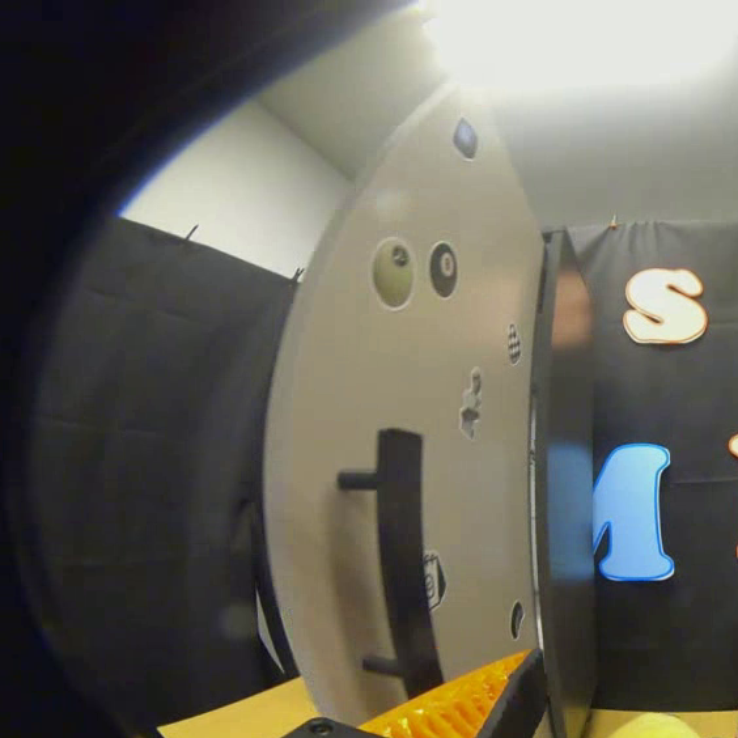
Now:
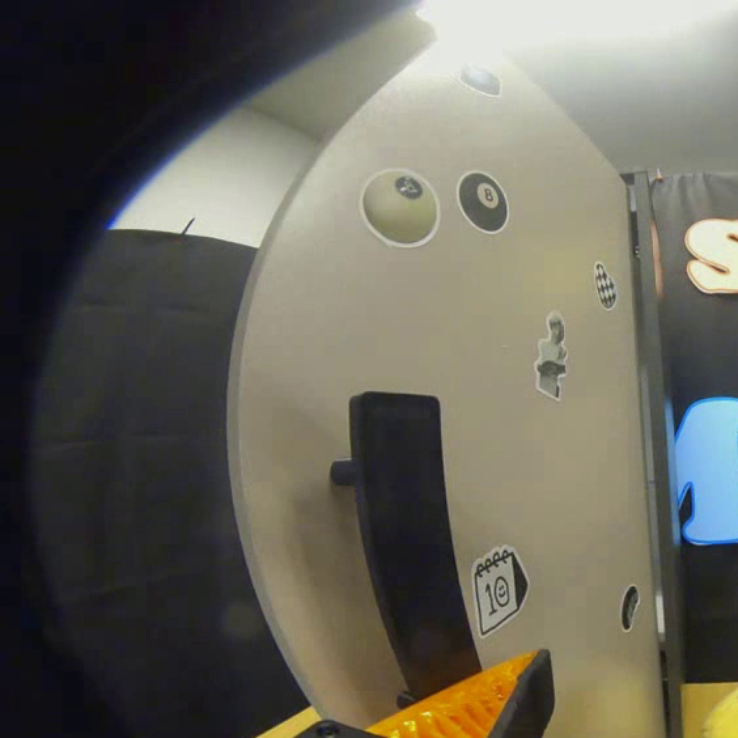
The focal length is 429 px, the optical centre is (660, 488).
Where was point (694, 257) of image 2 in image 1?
[631, 307]
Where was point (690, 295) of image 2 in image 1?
[622, 345]
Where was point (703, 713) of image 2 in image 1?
[604, 734]
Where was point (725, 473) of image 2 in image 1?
[642, 515]
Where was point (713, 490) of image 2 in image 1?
[630, 530]
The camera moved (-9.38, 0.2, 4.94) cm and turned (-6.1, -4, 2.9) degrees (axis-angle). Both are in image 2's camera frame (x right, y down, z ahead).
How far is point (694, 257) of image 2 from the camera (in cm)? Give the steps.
Same point in image 1: (631, 307)
Lens distortion: too large to triangulate
Estimated depth: about 73.5 cm
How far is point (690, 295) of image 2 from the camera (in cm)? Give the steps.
Same point in image 1: (622, 345)
Lens distortion: too large to triangulate
Estimated depth: about 74.3 cm
